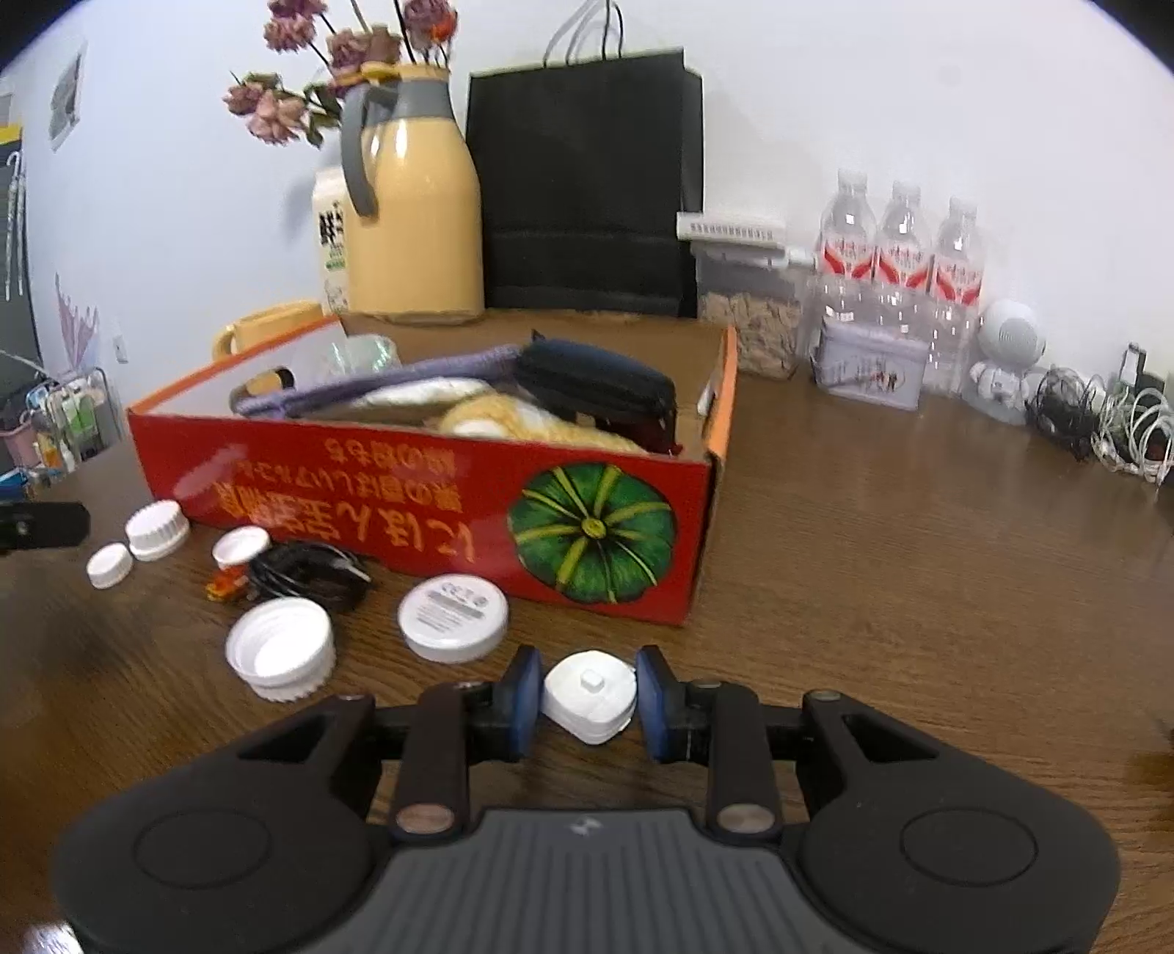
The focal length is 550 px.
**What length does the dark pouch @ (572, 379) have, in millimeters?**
73 millimetres

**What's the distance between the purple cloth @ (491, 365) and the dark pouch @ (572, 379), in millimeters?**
42 millimetres

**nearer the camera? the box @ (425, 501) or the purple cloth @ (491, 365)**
the box

